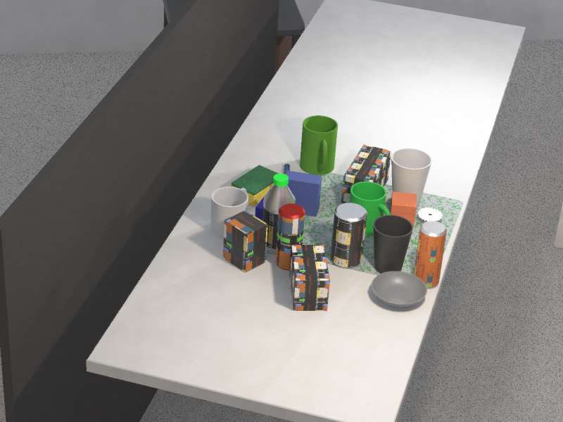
How far is the can seen at <430, 252> from me, looking through this camera, in m?
From the lens, the can seen at <430, 252> is about 2.7 m away.
Tell me how far into the scene the box seen at <305, 190> sits, measured from the camera. Measure in m.
The box seen at <305, 190> lies at roughly 2.9 m from the camera.
What's the distance to pixel <240, 213> from the camera position, in m?
Seen from the camera, pixel <240, 213> lies at a depth of 2.7 m.
Can you see whether pixel <269, 214> or pixel <336, 52> is farther from the camera?
Of the pair pixel <269, 214> and pixel <336, 52>, the one farther out is pixel <336, 52>.
How far is pixel <539, 410> from me, looking through this camera, in m?
Along the camera's viewing axis, pixel <539, 410> is 3.6 m out.
